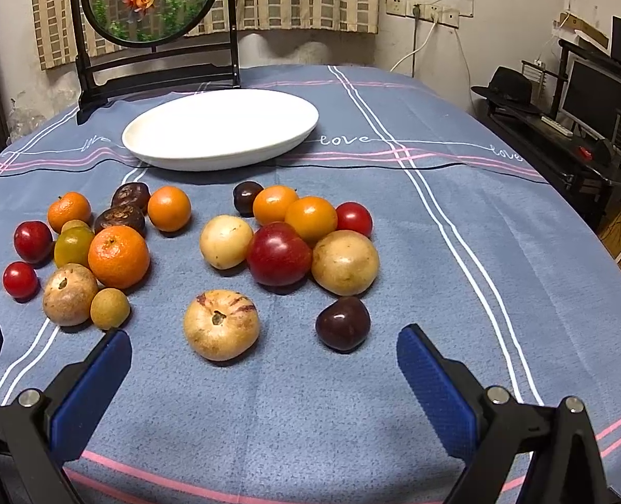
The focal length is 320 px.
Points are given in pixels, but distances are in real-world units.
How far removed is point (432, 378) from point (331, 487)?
80mm

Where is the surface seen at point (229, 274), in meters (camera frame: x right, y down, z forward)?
(-0.057, 0.016, 0.219)

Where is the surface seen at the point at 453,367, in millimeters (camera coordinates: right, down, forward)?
(42, 33, 82)

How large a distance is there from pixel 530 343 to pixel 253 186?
0.255 meters

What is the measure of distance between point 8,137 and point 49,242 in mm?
1558

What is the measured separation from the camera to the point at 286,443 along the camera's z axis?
0.134 metres

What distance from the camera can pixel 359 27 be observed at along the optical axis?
3.107 feet

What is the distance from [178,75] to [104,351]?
65.6cm

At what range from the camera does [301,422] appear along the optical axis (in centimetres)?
14.4

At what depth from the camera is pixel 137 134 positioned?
363 millimetres

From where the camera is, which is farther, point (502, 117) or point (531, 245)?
point (502, 117)

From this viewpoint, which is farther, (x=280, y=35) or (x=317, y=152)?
(x=280, y=35)

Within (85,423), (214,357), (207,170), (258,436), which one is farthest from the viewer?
(207,170)

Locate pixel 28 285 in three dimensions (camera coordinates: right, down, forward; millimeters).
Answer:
(-216, 30, 175)

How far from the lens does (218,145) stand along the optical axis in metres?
0.367

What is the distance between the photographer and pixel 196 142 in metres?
0.372

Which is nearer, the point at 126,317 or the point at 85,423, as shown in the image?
the point at 85,423

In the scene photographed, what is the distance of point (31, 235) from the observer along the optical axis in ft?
0.631

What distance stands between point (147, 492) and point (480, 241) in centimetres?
29.5

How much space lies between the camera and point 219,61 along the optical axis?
3.543ft

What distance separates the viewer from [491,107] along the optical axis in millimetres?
1103

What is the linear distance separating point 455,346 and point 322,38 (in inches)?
49.74

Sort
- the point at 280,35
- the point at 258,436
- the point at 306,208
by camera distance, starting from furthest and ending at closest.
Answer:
the point at 280,35 → the point at 306,208 → the point at 258,436
